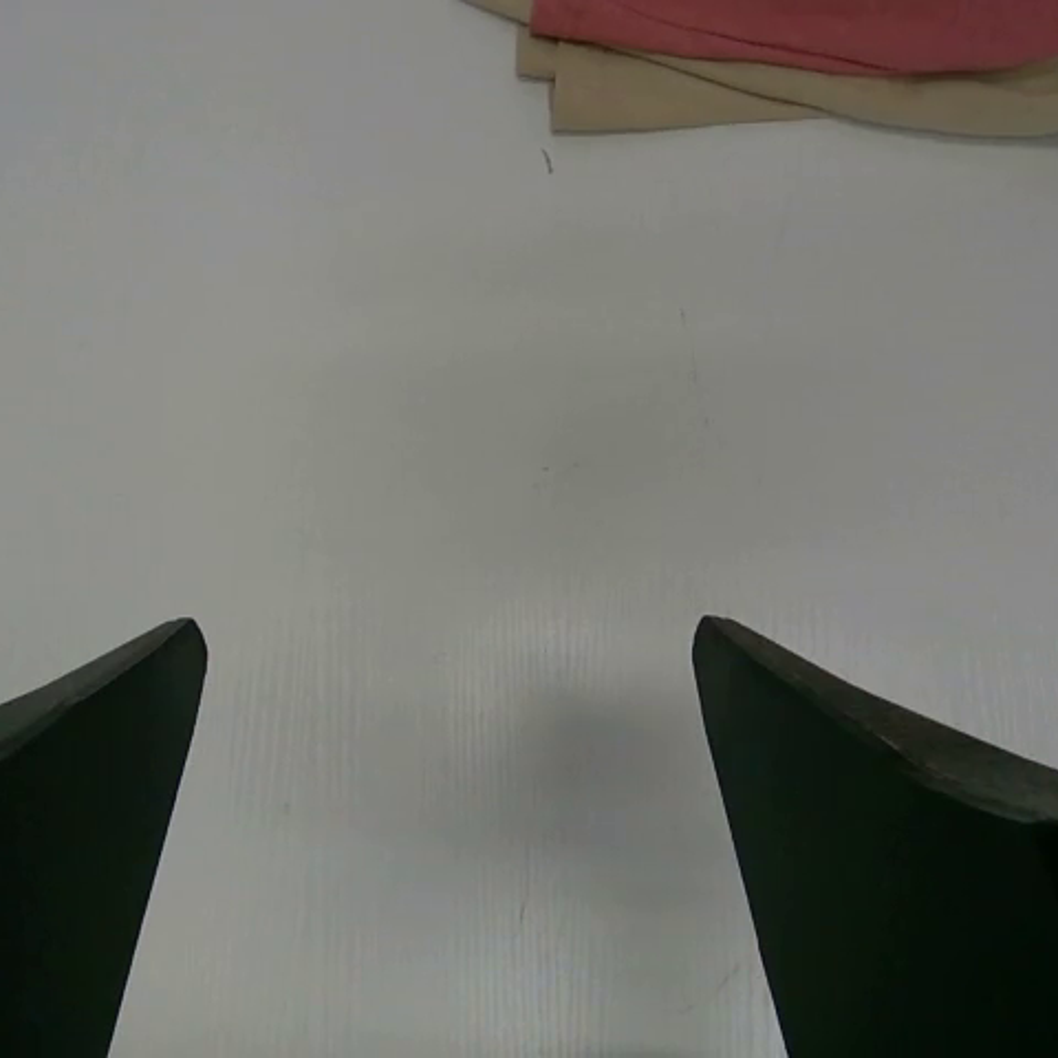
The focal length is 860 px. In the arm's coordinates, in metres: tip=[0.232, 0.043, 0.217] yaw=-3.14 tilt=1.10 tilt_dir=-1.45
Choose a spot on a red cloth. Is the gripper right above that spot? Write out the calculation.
Red cloth: pixel (814, 34)
Spot straight below the gripper: (562, 688)
Offset right in the picture ~ 0.113 m
Offset up in the picture ~ 0.262 m
Picture right, in the arm's axes = (cos(yaw), sin(yaw)) = (cos(-3.14), sin(-3.14)) = (-1.000, -0.002)
Picture up, in the arm's axes = (-sin(yaw), cos(yaw)) = (0.002, -1.000)
Move = offset right * picture right + offset up * picture up = 0.113 * (-1.000, -0.002) + 0.262 * (0.002, -1.000) = (-0.112, -0.262) m
Target = tip + move = (0.232, 0.043) + (-0.112, -0.262) = (0.120, -0.219) m
Length of the move = sqrt((-0.112)**2 + (-0.262)**2) = 0.285 m
Lined up (within 0.02 m)? 0.285 >= 0.02, so no
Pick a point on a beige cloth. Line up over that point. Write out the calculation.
Beige cloth: pixel (605, 89)
Spot straight below the gripper: (562, 688)
Offset right in the picture ~ 0.027 m
Offset up in the picture ~ 0.268 m
Picture right, in the arm's axes = (cos(yaw), sin(yaw)) = (cos(-3.14), sin(-3.14)) = (-1.000, -0.002)
Picture up, in the arm's axes = (-sin(yaw), cos(yaw)) = (0.002, -1.000)
Move = offset right * picture right + offset up * picture up = 0.027 * (-1.000, -0.002) + 0.268 * (0.002, -1.000) = (-0.026, -0.268) m
Target = tip + move = (0.232, 0.043) + (-0.026, -0.268) = (0.206, -0.225) m
Length of the move = sqrt((-0.026)**2 + (-0.268)**2) = 0.269 m
Already lined up (within 0.02 m)? 0.269 >= 0.02, so no
